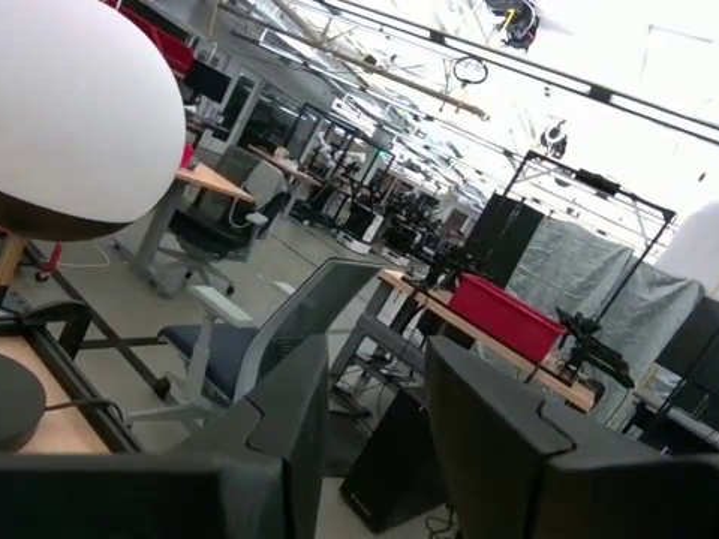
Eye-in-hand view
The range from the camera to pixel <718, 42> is 364.8 centimetres.
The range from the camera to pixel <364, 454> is 207.6 centimetres.
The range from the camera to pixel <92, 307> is 240.8 centimetres.
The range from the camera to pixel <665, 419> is 229.1 centimetres.
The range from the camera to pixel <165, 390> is 204.6 centimetres.
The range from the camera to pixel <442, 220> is 513.2 centimetres.
